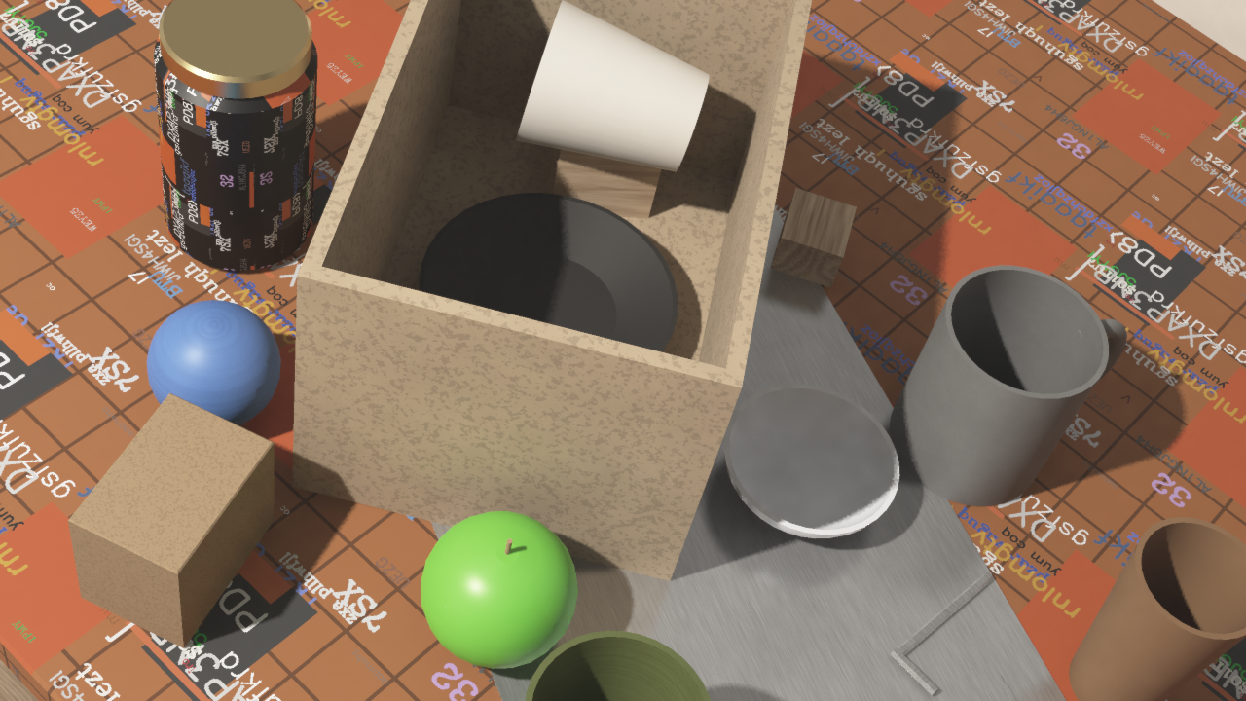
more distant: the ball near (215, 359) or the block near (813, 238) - The block.
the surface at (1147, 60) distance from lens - 1204 millimeters.
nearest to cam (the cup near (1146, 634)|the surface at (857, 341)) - The cup near (1146, 634).
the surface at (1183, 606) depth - 860 millimeters.
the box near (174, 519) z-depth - 777 millimeters.
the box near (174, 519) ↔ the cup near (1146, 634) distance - 453 millimeters.
